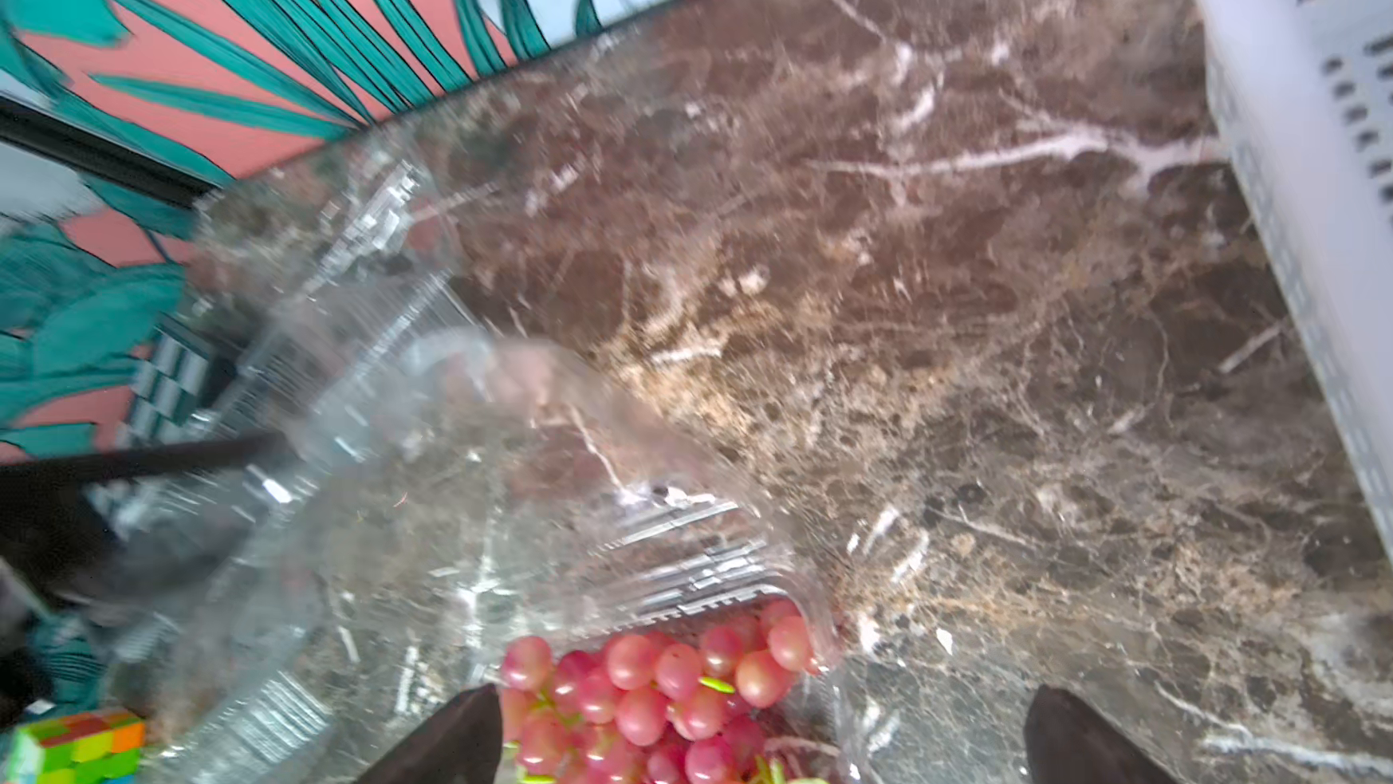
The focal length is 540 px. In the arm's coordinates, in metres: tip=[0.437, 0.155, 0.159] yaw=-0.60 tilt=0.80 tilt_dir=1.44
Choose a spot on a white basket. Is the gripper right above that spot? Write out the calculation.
White basket: at (1368, 18)
Where the gripper would land: (905, 620)
Offset right in the image ~ 0.163 m
Offset up in the image ~ 0.187 m
Image right, in the arm's axes = (cos(yaw), sin(yaw)) = (cos(-0.60), sin(-0.60)) = (0.825, -0.565)
Image up, in the arm's axes = (-sin(yaw), cos(yaw)) = (0.565, 0.825)
Move = offset right * image right + offset up * image up = 0.163 * (0.825, -0.565) + 0.187 * (0.565, 0.825) = (0.240, 0.062) m
Goal = tip + move = (0.437, 0.155) + (0.240, 0.062) = (0.677, 0.217) m
Distance to move = sqrt(0.240**2 + 0.062**2) = 0.248 m
Lined up (within 0.02 m)? 0.248 >= 0.02, so no
